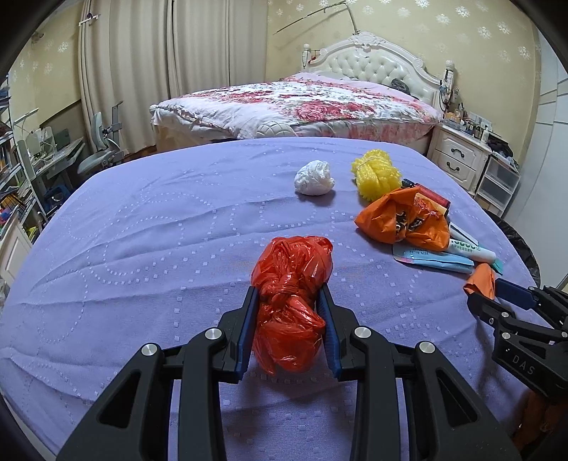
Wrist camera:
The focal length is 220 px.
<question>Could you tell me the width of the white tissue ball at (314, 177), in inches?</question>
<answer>My estimate is 1.7in.</answer>
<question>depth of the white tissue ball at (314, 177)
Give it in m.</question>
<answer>Close to 0.223m.</answer>
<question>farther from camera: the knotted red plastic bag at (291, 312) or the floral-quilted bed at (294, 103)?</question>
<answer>the floral-quilted bed</answer>
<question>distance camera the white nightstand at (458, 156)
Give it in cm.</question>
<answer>The depth is 125.3cm.</answer>
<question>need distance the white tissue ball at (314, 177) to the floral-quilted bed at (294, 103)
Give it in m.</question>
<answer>My estimate is 0.566m.</answer>
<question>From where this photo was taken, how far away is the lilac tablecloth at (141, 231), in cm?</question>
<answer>About 19.9cm.</answer>
